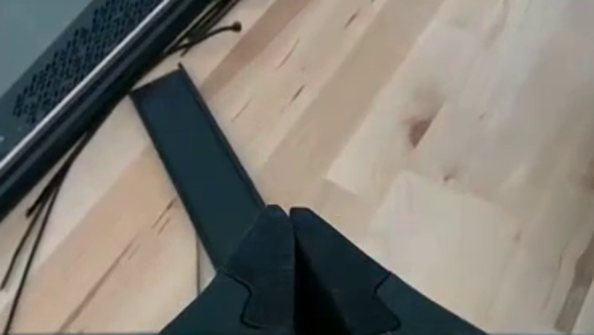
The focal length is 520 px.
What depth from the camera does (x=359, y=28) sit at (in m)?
0.449

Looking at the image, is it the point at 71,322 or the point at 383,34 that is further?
the point at 383,34

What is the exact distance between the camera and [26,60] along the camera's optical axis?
156.8 centimetres

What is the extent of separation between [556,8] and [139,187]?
0.370 m

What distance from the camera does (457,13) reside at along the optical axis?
45.1cm

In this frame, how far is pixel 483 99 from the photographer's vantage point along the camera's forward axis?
1.336 ft

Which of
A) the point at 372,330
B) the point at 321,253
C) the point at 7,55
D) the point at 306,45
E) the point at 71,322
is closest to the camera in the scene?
the point at 372,330

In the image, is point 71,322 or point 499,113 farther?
point 499,113

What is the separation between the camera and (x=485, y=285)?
1.106 ft

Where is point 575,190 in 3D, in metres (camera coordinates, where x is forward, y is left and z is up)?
(0.367, -0.184, -0.015)

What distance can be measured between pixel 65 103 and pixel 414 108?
0.901 ft

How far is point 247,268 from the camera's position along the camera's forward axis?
0.077 meters

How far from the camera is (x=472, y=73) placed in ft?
1.375

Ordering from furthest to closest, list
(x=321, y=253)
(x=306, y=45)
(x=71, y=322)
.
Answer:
(x=306, y=45) > (x=71, y=322) > (x=321, y=253)

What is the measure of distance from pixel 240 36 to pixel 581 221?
29.3cm

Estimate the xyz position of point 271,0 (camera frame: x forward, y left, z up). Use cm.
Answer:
(47.2, 2.5, 15.3)

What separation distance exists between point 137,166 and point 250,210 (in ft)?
0.319

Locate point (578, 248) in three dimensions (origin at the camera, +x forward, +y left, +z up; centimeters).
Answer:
(34.7, -17.6, -5.1)

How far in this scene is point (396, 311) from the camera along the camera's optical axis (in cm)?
6.6

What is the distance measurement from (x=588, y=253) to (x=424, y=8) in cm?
23.2

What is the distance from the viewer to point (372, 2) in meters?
0.463

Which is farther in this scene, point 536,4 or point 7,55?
point 7,55

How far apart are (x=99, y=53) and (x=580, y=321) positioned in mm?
736
